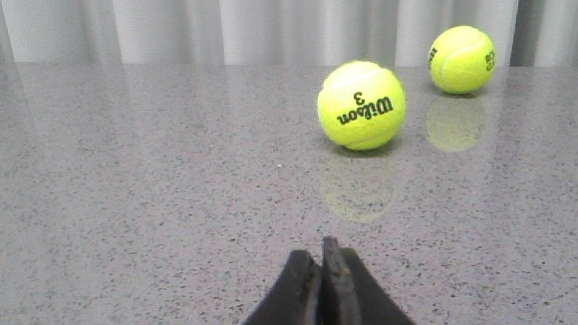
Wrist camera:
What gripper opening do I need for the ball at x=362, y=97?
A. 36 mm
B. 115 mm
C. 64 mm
C
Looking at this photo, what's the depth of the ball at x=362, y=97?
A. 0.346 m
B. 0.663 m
A
